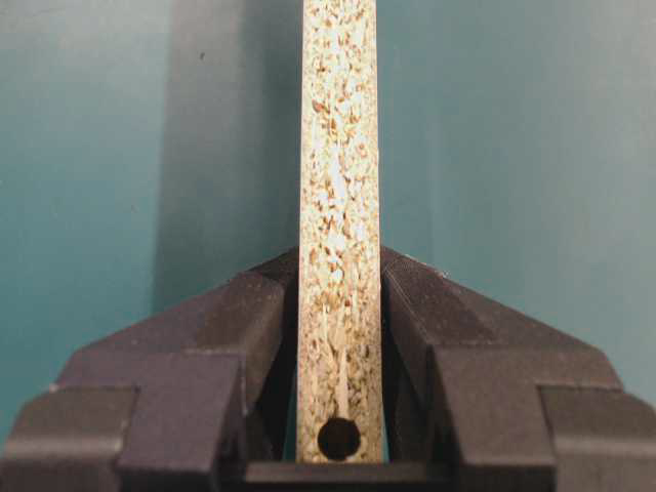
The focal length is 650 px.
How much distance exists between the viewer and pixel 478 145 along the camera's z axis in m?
0.180

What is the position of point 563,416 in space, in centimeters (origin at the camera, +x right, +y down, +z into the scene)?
(3.3, 2.4, 8.7)

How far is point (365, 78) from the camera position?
0.430ft

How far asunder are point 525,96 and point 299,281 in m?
0.099

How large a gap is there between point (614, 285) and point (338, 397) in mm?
94

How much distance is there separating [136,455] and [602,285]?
137 millimetres

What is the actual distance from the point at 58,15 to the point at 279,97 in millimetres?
70

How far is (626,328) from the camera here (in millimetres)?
169

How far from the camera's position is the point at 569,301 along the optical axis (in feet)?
0.559

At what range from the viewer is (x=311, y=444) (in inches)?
4.52

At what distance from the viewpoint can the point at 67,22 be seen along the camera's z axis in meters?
0.190

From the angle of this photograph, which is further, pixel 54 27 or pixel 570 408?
pixel 54 27

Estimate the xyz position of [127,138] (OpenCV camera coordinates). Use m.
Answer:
(-0.053, -0.029, 0.182)

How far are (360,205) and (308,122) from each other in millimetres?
20

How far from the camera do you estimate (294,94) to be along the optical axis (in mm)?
184

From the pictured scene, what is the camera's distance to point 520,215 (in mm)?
176

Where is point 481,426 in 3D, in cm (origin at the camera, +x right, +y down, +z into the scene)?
(2.0, 2.3, 8.0)

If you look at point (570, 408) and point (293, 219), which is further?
point (293, 219)

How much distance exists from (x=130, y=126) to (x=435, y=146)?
85 mm

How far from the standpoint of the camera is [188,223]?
0.579 feet
